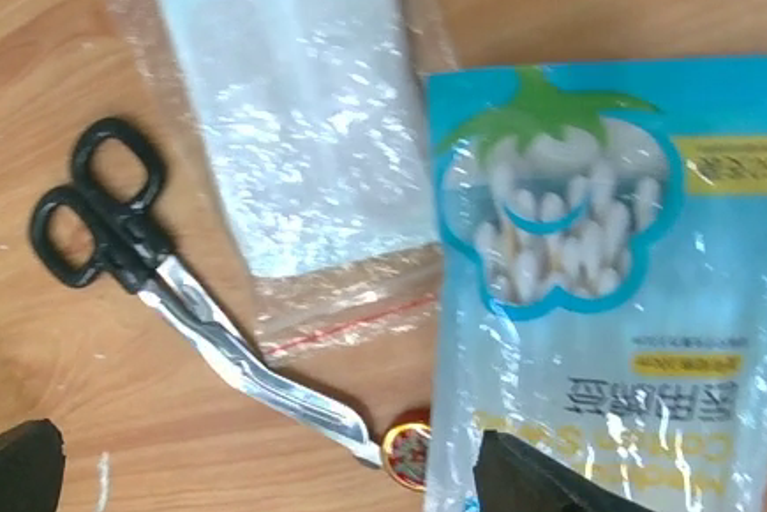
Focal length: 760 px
Question: How far ahead of the fingertips, along the gripper's axis, is the scissors @ (134, 253) in centimetres? Just the number.
Answer: 10.6

Question: Please estimate the fingertips' distance from the packet @ (637, 173). Measure in centimetres. Just the number.
Answer: 11.0

Question: To get my fingers lined up with the scissors @ (134, 253), which way and how far do I move sideways in centimetres? Just the number. Count left as positive.
Answer: 4.8

